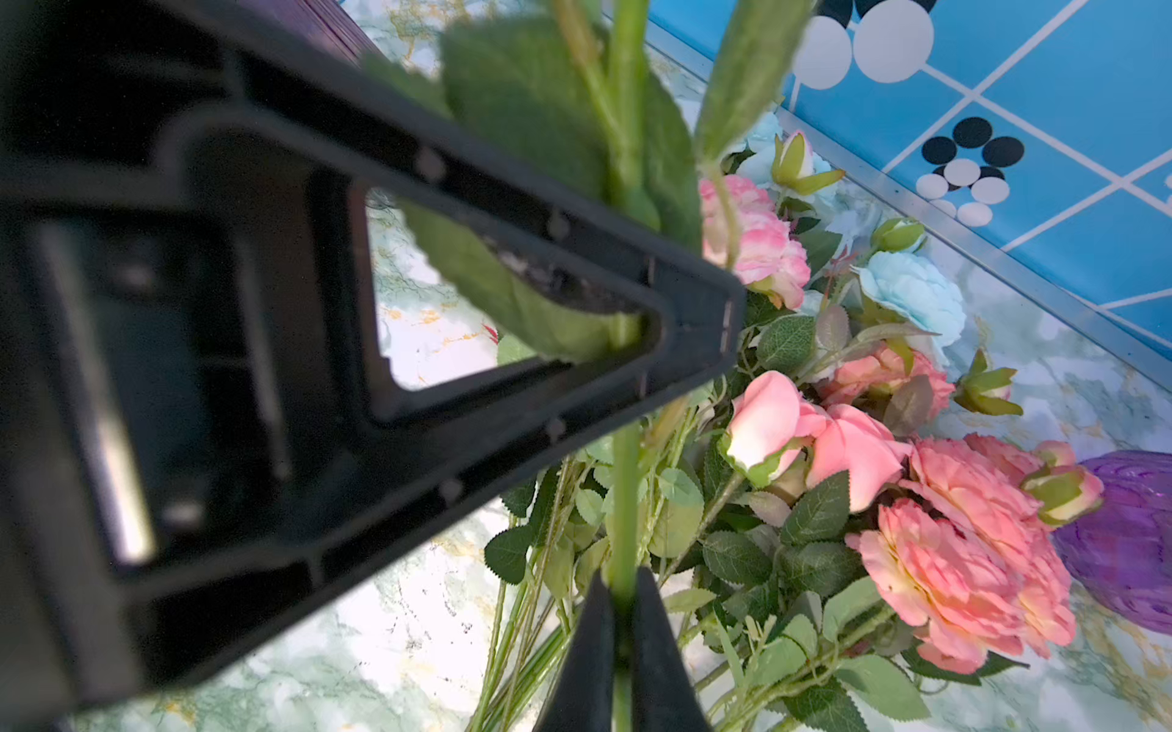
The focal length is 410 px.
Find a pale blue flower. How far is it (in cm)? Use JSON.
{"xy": [901, 280], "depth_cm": 23.4}
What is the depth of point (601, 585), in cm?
7.9
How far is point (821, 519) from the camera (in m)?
0.238
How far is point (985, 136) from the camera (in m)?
0.317
